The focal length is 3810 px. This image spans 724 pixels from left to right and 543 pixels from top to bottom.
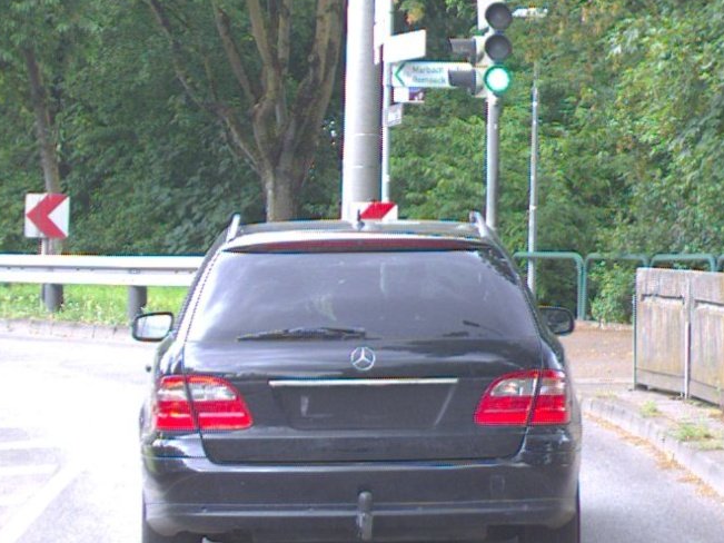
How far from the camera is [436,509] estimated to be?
558 inches

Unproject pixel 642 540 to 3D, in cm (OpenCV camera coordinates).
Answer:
(127, 121, 1719)

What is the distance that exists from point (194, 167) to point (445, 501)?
166 feet

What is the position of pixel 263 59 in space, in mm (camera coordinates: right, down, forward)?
(-1630, -3481, 63236)

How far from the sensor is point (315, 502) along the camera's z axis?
14.2 meters

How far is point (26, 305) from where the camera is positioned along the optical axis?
4364cm

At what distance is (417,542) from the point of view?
14.3 m

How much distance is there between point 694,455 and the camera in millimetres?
22805

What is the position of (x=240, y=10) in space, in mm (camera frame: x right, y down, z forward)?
(-2004, -4281, 63069)

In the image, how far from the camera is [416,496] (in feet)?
46.5

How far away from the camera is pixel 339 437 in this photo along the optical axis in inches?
558

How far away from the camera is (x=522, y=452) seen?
46.8 feet

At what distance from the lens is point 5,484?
20.8 metres
